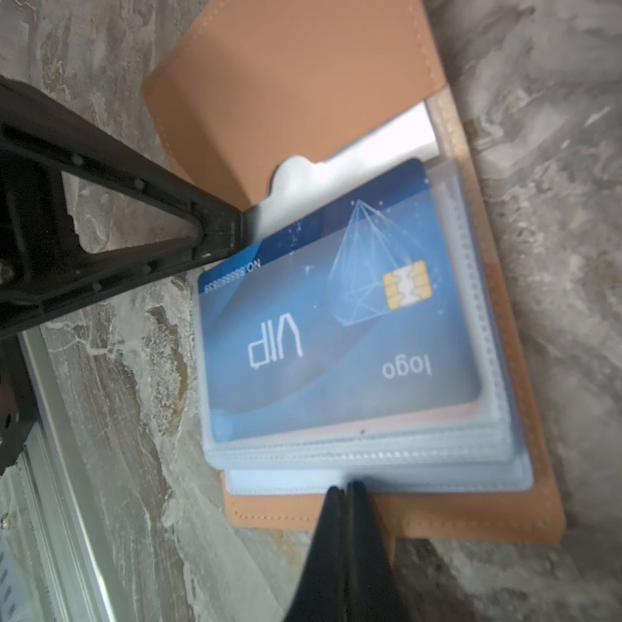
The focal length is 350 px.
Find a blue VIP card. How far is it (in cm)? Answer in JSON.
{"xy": [336, 338], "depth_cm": 8.8}
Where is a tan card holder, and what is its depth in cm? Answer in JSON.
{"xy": [281, 79], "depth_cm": 10.5}
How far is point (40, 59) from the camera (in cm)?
25.1
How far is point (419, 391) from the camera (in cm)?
7.6
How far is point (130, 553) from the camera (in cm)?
16.1
